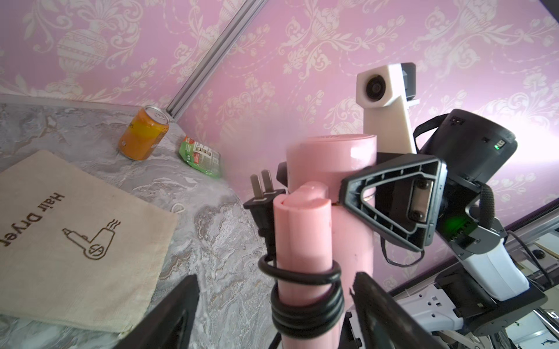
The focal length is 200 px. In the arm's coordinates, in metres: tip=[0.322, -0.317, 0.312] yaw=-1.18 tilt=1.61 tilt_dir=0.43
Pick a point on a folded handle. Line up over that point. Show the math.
Folded handle: at (302, 230)
Where the gripper would land: below the picture
Gap right in the picture ≈ -0.005 m
Gap up in the picture ≈ 0.012 m
Picture right, in the arm's axes = (cos(yaw), sin(yaw)) = (cos(-1.18), sin(-1.18)) = (0.381, -0.925)
Picture up, in the arm's axes = (-sin(yaw), cos(yaw)) = (0.925, 0.381)
Move = gap right × picture right + gap up × picture up = -0.005 × (0.381, -0.925) + 0.012 × (0.925, 0.381) = (0.009, 0.009) m
Target = tip + move = (0.322, -0.317) + (0.009, 0.009) = (0.331, -0.308) m
Length of the move = √(0.009² + 0.009²) = 0.013 m
Lined up before moving (within 0.02 m)? 0.013 < 0.02, so yes
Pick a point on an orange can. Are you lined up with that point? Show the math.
Orange can: at (143, 134)
Where the gripper would land: below the picture
Gap right in the picture ≈ -0.188 m
Gap up in the picture ≈ 0.344 m
Picture right, in the arm's axes = (cos(yaw), sin(yaw)) = (cos(-1.18), sin(-1.18)) = (0.381, -0.925)
Picture up, in the arm's axes = (-sin(yaw), cos(yaw)) = (0.925, 0.381)
Move = gap right × picture right + gap up × picture up = -0.188 × (0.381, -0.925) + 0.344 × (0.925, 0.381) = (0.247, 0.305) m
Target = tip + move = (0.322, -0.317) + (0.247, 0.305) = (0.569, -0.012) m
Length of the move = √(0.247² + 0.305²) = 0.392 m
Lined up (within 0.02 m)? 0.392 ≥ 0.02, so no
